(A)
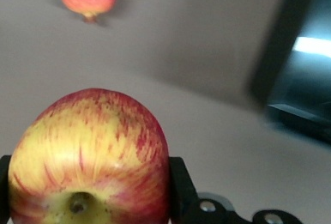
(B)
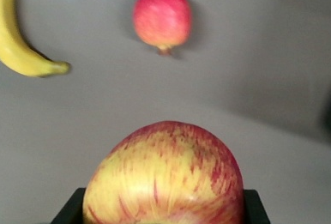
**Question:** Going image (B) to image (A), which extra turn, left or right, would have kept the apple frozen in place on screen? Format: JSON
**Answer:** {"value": "left"}

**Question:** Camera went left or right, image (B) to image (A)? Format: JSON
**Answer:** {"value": "right"}

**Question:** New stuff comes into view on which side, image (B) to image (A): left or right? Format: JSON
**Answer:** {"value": "right"}

